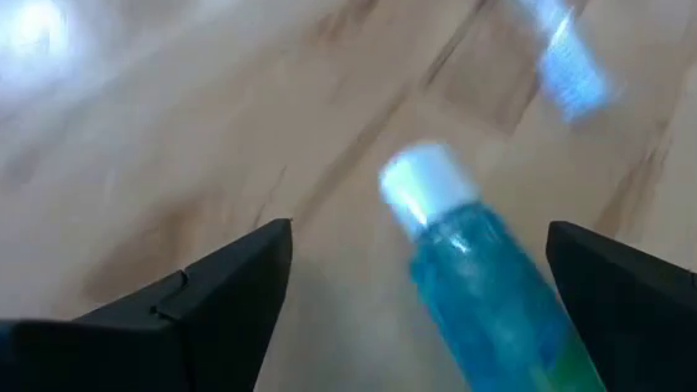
1. how far to strafe and how far to raise or lower to aim at the tube at column 542, row 36
Answer in mm.
right by 67, then up by 51
2. Find the distance between the tube at column 542, row 36 and the camera. Answer in mm. Leave out the unit.
189
